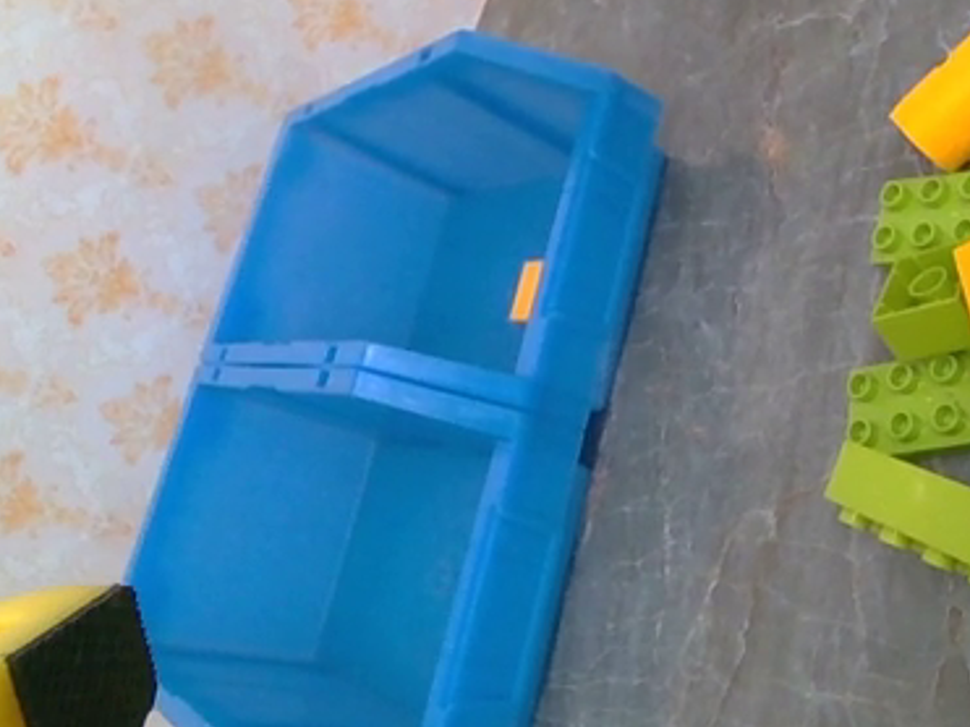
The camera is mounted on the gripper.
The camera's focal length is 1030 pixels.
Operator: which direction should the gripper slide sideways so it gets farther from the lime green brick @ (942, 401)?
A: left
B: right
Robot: A: left
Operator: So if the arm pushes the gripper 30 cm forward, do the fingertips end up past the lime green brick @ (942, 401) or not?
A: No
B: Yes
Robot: B: Yes
